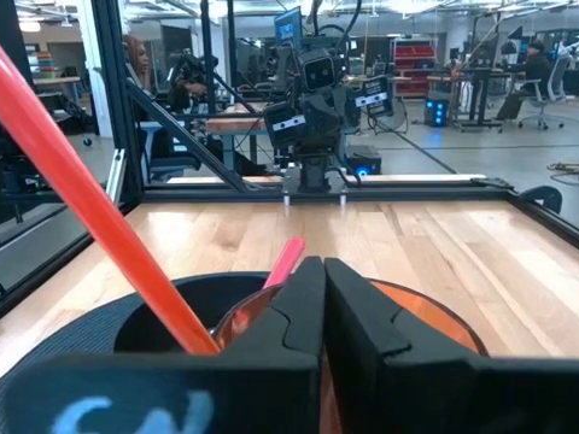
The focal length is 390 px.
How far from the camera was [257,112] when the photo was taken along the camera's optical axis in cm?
201.3

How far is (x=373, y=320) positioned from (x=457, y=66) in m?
5.173

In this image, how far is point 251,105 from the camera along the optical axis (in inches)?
86.12

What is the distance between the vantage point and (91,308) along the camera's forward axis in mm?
448

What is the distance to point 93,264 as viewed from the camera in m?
0.552

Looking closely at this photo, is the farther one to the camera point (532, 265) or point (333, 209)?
point (333, 209)

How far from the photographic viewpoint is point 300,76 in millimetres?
573

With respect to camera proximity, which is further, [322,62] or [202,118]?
[202,118]

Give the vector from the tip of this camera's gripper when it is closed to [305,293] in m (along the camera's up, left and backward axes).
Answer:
(0.002, 0.006, 0.029)

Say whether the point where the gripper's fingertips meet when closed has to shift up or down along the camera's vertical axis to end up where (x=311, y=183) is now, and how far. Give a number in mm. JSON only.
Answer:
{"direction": "up", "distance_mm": 83}

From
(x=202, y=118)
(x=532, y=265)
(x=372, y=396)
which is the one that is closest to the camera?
(x=372, y=396)

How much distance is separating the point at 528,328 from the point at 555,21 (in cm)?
533.9

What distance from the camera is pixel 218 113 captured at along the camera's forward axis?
2075 millimetres

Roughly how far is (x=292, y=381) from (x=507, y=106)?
5.394 m

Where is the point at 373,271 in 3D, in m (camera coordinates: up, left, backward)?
(-0.071, -0.108, -0.505)

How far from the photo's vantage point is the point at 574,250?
53.4 cm

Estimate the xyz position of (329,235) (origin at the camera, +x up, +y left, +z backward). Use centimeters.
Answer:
(-2.9, -6.4, -62.2)

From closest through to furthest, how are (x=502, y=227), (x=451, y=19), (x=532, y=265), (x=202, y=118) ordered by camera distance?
(x=532, y=265)
(x=502, y=227)
(x=202, y=118)
(x=451, y=19)

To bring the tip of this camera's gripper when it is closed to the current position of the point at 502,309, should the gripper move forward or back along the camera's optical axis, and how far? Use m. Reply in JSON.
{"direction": "forward", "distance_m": 0.308}

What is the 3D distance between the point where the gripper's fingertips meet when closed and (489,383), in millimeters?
75

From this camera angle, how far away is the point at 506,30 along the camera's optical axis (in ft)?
14.670

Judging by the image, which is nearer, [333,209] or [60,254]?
[60,254]

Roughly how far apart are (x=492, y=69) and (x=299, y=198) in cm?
473.0

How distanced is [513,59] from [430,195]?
4766 mm

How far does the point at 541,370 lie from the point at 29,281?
22.97 inches

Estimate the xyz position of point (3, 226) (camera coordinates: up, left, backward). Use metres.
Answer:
(-0.062, 1.964, -2.612)

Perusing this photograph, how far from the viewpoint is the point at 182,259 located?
1.844 feet
